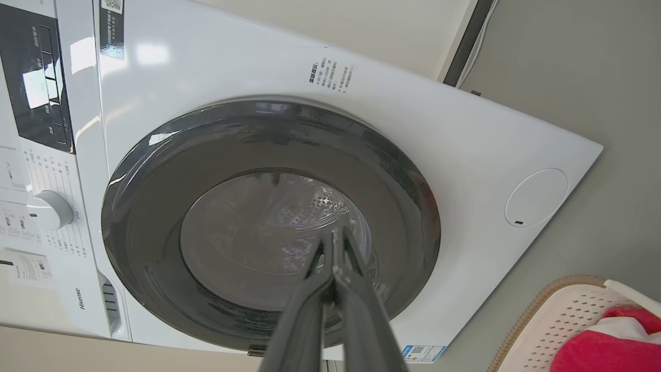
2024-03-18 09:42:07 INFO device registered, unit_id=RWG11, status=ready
**Estimate the distance from the camera to the door @ (225, 239).**
37.2 cm.

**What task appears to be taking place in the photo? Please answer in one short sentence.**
Laundry appears to be under way, with the gripper in front of a washing machine.

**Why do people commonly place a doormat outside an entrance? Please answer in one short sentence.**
It allows people to wipe dirt and moisture from their shoes before entering.

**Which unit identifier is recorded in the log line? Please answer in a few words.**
Unit identifier RWG11

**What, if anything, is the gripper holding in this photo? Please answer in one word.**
Nothing

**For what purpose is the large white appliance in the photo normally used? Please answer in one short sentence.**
It is normally used for washing clothes.

**Distance of the brand word @ (80, 300) from the lens?**
38.3 cm.

